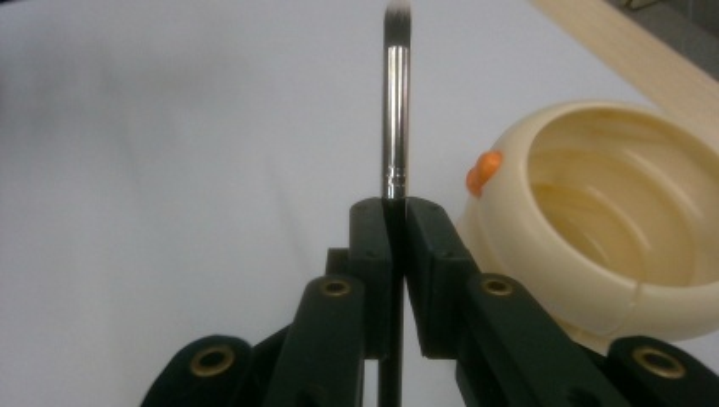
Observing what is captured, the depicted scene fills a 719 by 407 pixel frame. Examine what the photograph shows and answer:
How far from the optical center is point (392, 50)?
3.79 inches

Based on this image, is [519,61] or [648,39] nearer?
[519,61]

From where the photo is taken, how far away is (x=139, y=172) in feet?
0.883

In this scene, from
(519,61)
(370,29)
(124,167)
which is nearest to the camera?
(124,167)

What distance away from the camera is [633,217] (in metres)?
0.190

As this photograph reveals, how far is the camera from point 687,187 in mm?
159

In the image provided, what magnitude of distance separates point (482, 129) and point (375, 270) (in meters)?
0.240

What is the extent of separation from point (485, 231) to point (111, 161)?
271 mm

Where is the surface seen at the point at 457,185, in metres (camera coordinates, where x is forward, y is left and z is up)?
(0.256, -0.068, 0.012)

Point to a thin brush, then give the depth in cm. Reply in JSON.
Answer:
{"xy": [395, 94], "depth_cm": 9.3}

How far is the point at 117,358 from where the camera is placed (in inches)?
8.12

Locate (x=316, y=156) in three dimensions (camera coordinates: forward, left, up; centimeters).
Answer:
(27.1, 3.1, 3.4)

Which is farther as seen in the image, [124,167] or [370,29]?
[370,29]

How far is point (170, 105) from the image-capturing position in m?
0.301

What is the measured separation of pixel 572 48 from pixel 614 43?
67 millimetres

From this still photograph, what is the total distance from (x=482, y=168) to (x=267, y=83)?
0.221 meters

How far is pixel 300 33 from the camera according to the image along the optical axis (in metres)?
0.342

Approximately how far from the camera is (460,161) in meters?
0.266
